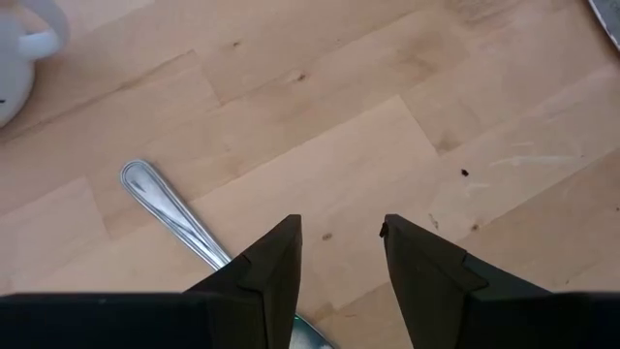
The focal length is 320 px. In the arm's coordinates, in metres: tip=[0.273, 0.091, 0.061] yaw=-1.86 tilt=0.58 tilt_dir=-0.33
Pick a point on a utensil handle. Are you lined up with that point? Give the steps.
Utensil handle: at (173, 213)
Where the gripper would land: (327, 240)
Gap right in the picture ≈ -0.090 m
Gap up in the picture ≈ 0.015 m
Picture right, in the arm's axes = (cos(yaw), sin(yaw)) = (cos(-1.86), sin(-1.86)) = (-0.285, -0.958)
Picture up, in the arm's axes = (-sin(yaw), cos(yaw)) = (0.958, -0.285)
Move = gap right × picture right + gap up × picture up = -0.090 × (-0.285, -0.958) + 0.015 × (0.958, -0.285) = (0.040, 0.082) m
New position = tip + move = (0.273, 0.091) + (0.040, 0.082) = (0.313, 0.173) m
Distance to move = √(0.040² + 0.082²) = 0.091 m
Lined up (within 0.02 m)? 0.091 ≥ 0.02, so no
